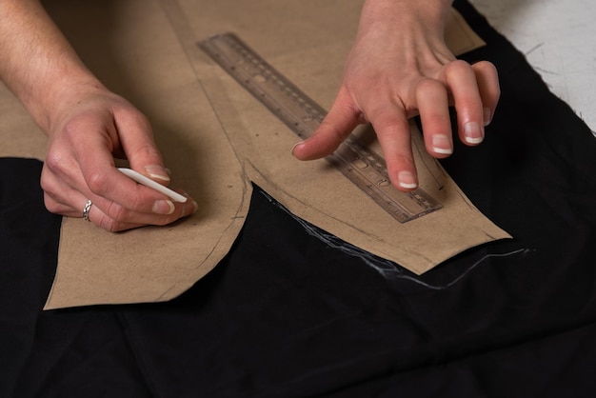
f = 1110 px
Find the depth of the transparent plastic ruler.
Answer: 753 millimeters
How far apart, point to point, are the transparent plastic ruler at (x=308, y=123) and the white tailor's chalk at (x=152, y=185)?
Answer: 142 millimeters
